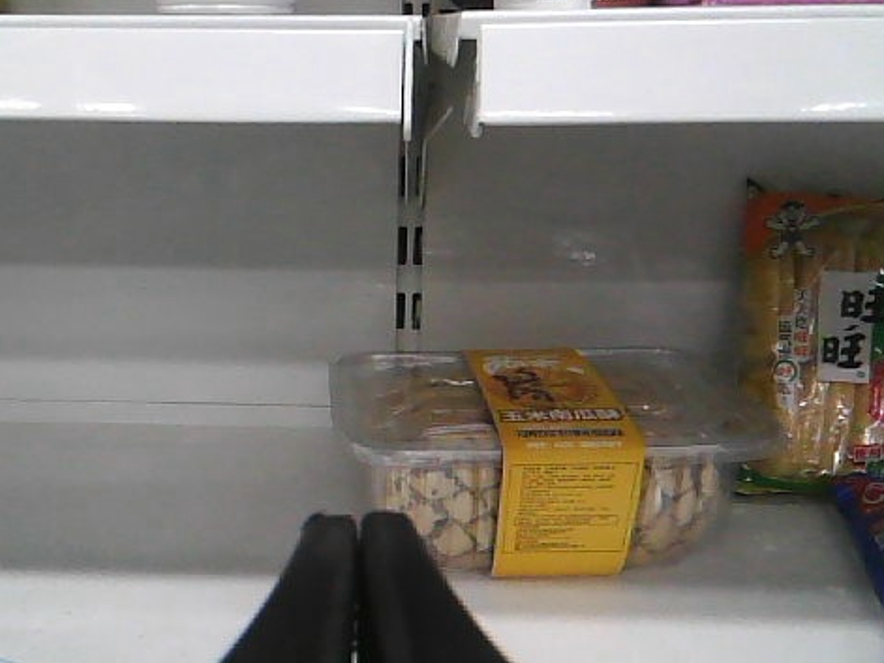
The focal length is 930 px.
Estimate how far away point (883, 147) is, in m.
0.610
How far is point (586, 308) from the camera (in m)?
0.663
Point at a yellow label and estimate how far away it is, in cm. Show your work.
Location: (571, 440)
Edge pixels: (504, 467), (644, 449)
Apparent size = √((644 − 504)² + (467 − 449)²) = 141 px
Real size ≈ 7.1 cm
Depth = focal length × real size ÷ apparent size = 930 × 7.1 ÷ 141 = 46.8 cm
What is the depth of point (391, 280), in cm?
66.7
